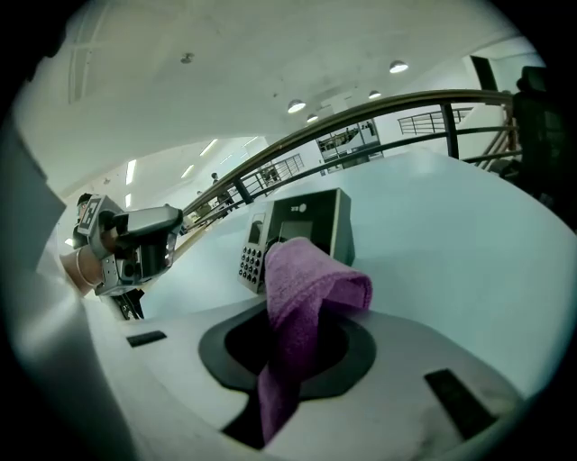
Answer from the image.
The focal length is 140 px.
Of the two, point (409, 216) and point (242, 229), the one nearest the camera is point (409, 216).
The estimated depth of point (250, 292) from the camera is 21 centimetres.
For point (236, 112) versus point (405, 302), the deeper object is point (236, 112).
